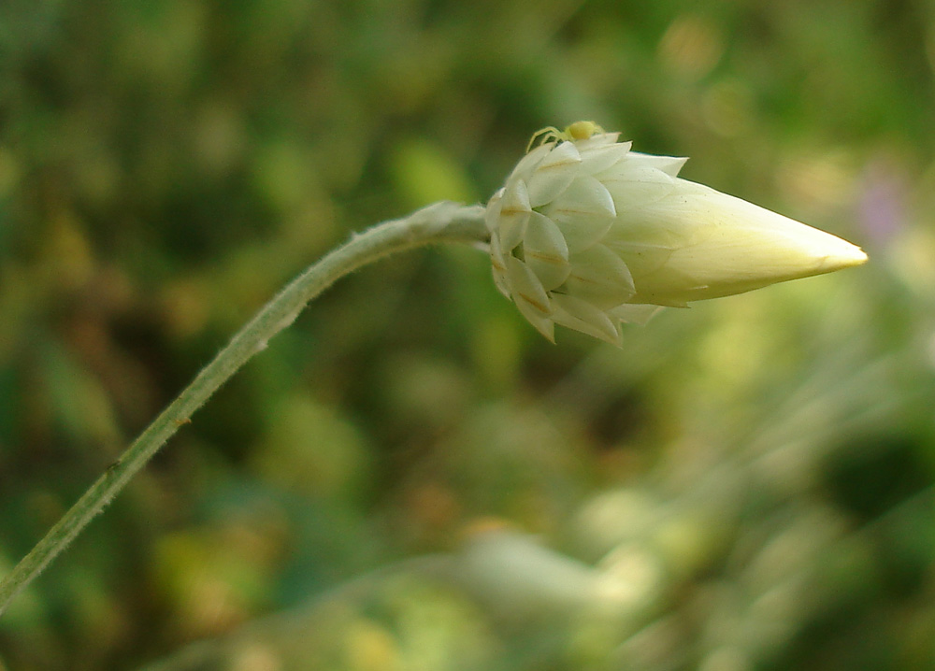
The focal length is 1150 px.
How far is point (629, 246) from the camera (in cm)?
6.3
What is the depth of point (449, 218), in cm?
6.6
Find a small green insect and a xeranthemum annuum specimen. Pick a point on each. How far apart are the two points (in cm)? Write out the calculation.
Small green insect: at (564, 135), depth ~ 6.9 cm
Xeranthemum annuum specimen: at (634, 236), depth ~ 6.3 cm
Gap across the image ~ 0.7 cm
Depth gap = 6.9 - 6.3 = 0.6 cm
Straight-line distance = sqrt(gap across the image**2 + depth gap**2) = sqrt(0.7**2 + 0.6**2) = 0.9 cm
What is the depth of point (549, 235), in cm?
6.4
